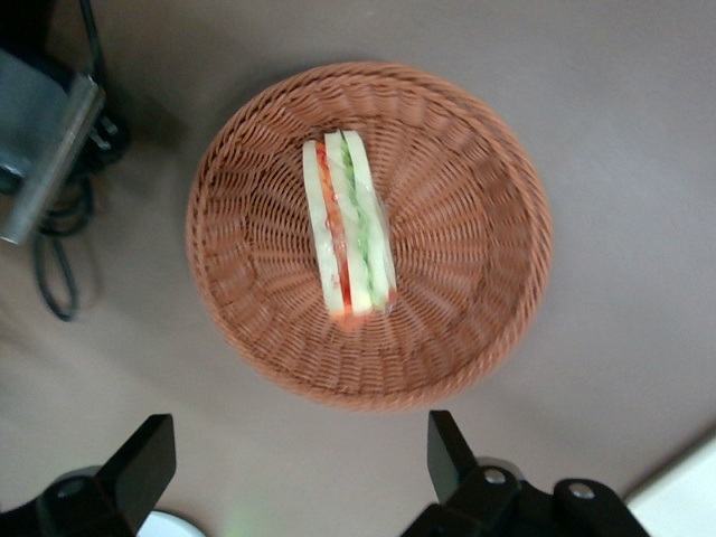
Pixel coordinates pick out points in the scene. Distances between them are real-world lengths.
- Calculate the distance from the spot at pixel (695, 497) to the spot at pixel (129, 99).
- 68.7 cm
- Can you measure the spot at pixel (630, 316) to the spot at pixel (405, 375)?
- 21.6 cm
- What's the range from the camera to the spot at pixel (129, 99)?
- 37.4 cm
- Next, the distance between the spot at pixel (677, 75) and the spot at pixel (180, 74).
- 39.2 cm
